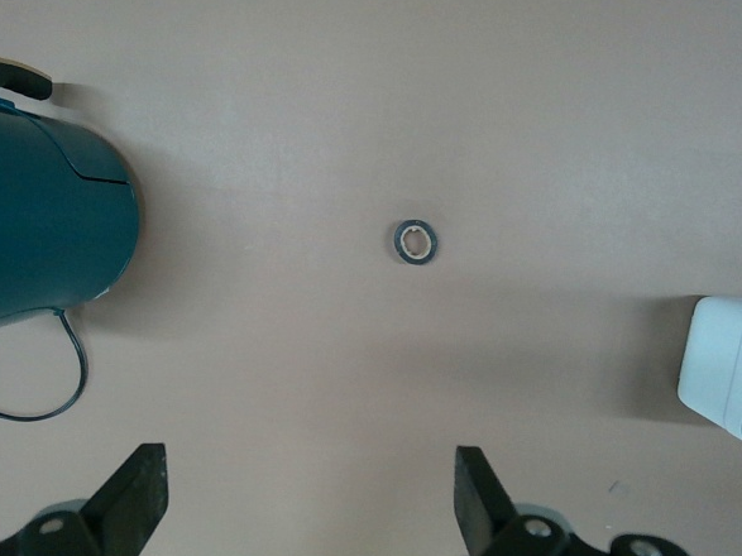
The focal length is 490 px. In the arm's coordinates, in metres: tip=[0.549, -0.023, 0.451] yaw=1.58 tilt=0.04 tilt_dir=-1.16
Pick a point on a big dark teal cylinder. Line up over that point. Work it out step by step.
Big dark teal cylinder: at (22, 211)
Spot straight below the gripper: (348, 303)
Gap right in the picture ≈ -0.265 m
Gap up in the picture ≈ 0.108 m
Picture right, in the arm's axes = (cos(yaw), sin(yaw)) = (cos(1.58), sin(1.58)) = (-0.009, 1.000)
Picture up, in the arm's axes = (-sin(yaw), cos(yaw)) = (-1.000, -0.009)
Move = gap right * picture right + gap up * picture up = -0.265 * (-0.009, 1.000) + 0.108 * (-1.000, -0.009) = (-0.106, -0.266) m
New position = tip + move = (0.549, -0.023) + (-0.106, -0.266) = (0.443, -0.289) m
Length of the move = sqrt((-0.106)^2 + (-0.266)^2) = 0.286 m
Already lined up (within 0.02 m)? 0.286 >= 0.02, so no
